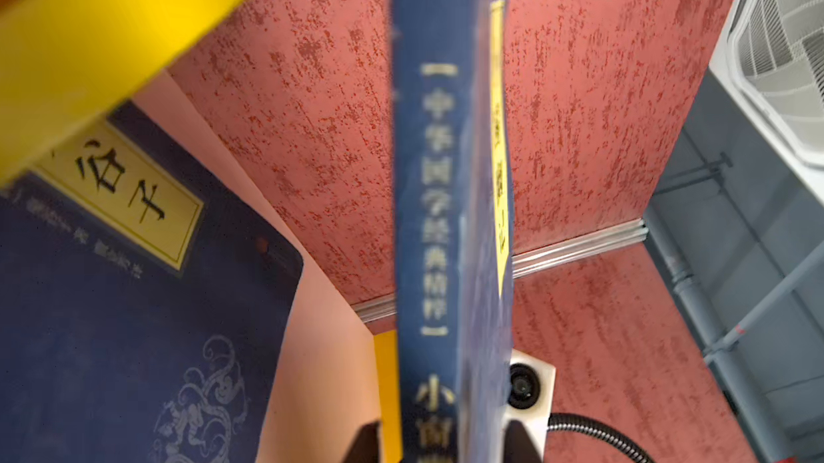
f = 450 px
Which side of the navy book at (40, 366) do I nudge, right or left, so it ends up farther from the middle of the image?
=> Right
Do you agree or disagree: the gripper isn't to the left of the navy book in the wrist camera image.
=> Agree
